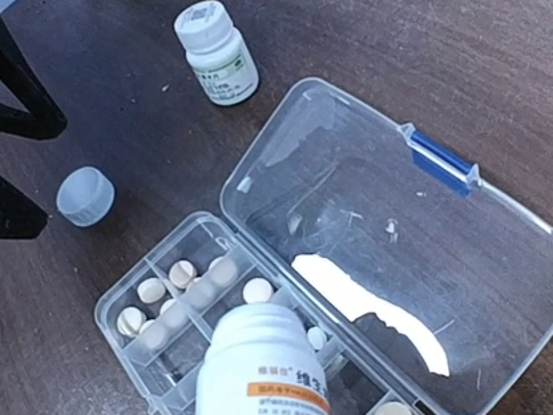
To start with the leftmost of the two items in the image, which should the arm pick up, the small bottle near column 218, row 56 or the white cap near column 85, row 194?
the white cap

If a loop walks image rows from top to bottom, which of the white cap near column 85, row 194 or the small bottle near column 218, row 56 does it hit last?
the white cap

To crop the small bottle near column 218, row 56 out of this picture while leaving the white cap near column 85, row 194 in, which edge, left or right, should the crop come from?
right

